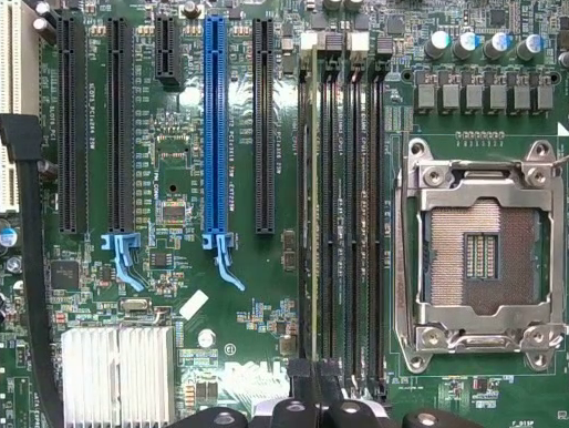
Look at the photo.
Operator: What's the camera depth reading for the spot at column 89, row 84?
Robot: Relative to the camera, the spot at column 89, row 84 sits at a depth of 19.2 cm.
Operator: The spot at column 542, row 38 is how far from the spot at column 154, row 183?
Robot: Measured in 3D, the distance from the spot at column 154, row 183 to the spot at column 542, row 38 is 18.5 cm.
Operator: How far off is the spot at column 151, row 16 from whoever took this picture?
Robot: The spot at column 151, row 16 lies at roughly 19.4 cm from the camera.
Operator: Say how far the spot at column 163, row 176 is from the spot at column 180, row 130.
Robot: The straight-line distance between the spot at column 163, row 176 and the spot at column 180, row 130 is 2.2 cm.
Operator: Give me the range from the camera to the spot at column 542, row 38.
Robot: In this image, the depth of the spot at column 542, row 38 is roughly 19.6 cm.
